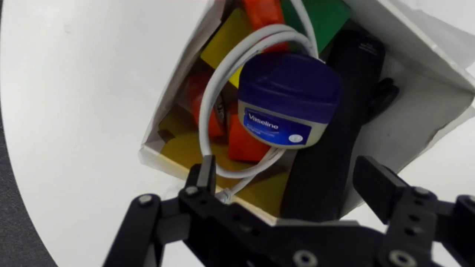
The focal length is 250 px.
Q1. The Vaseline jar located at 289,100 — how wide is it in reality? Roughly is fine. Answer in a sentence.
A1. The width across the Vaseline jar located at 289,100 works out to 7 cm.

